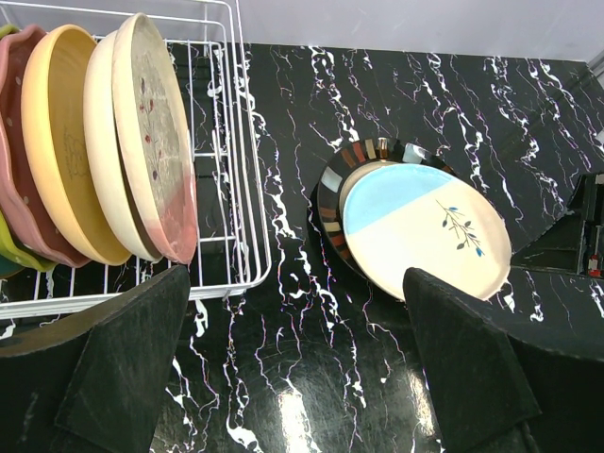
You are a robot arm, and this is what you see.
In a right-to-left scan of the image, is the yellow plate at <55, 73> met after or before the midpoint? after
Say someone nudges the yellow plate at <55, 73> straight toward the middle of the picture. Would it slide right or left? right
